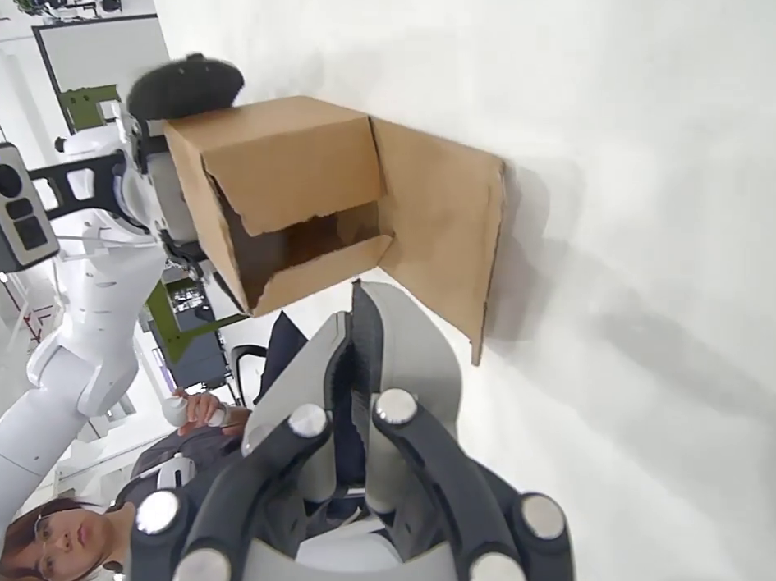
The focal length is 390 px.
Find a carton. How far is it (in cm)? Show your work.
Location: (303, 195)
Edge pixels: (310, 294), (351, 110)
Span in pixels = √((351 − 310)² + (294 − 110)²) = 189 px
True span ≈ 8.9 cm
Distance = focal length × true span / span in pixels = 390 × 8.9 / 189 = 18.4 cm
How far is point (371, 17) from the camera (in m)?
0.152
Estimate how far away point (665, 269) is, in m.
0.091
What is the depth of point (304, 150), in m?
0.166
